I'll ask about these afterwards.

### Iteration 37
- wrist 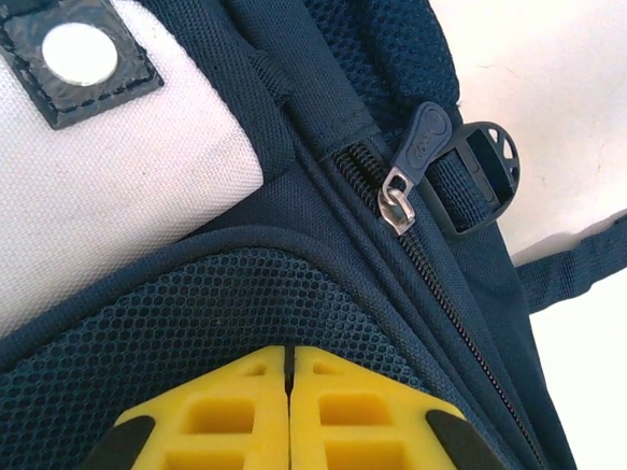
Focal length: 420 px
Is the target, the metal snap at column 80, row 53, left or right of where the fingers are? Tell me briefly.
Left, I think.
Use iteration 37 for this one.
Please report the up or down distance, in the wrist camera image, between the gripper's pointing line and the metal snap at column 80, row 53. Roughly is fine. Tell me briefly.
It's 6 centimeters up.

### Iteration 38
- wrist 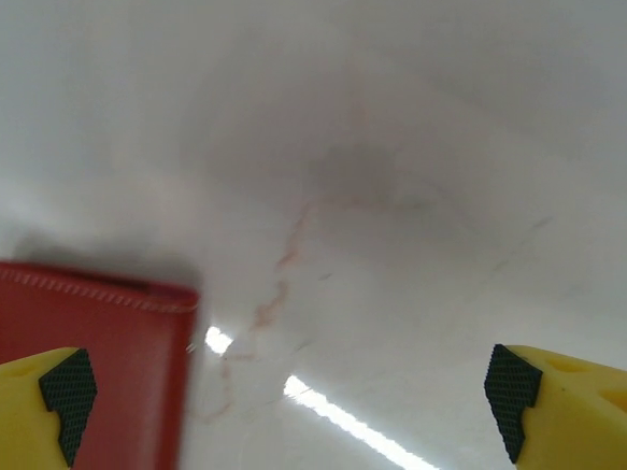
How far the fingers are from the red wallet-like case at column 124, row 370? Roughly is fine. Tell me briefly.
7 centimeters, roughly.

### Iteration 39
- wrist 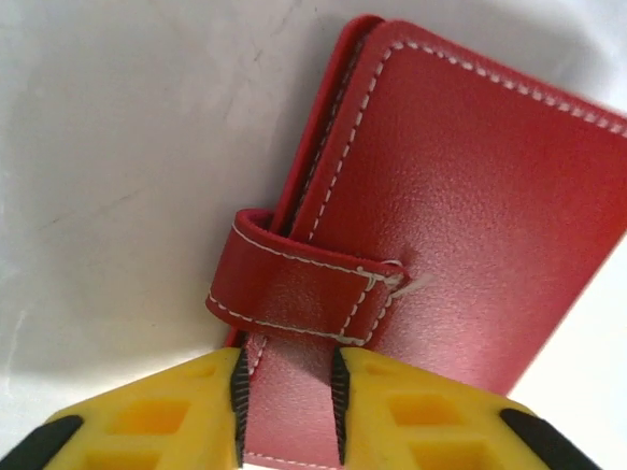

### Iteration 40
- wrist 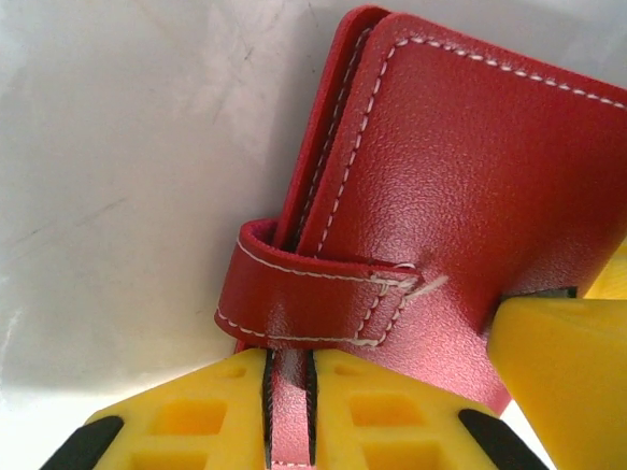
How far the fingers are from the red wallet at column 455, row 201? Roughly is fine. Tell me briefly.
My estimate: 5 centimeters.
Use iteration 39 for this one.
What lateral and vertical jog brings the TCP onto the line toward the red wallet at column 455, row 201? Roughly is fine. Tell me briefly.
3 centimeters right and 4 centimeters up should do it.
